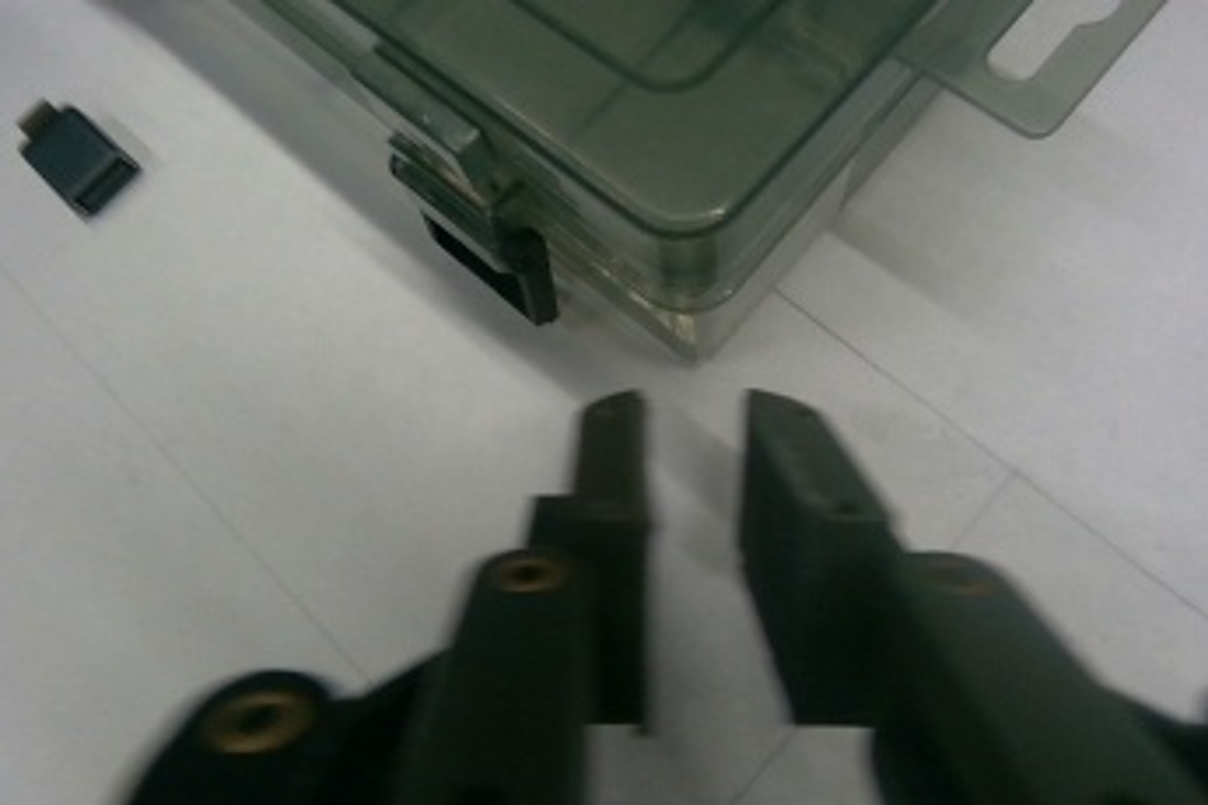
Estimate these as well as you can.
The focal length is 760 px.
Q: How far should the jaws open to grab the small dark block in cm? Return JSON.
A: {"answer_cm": 1.5}
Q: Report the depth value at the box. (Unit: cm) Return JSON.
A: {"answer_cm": 8.7}
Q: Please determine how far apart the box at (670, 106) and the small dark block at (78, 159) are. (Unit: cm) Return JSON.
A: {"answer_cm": 12.7}
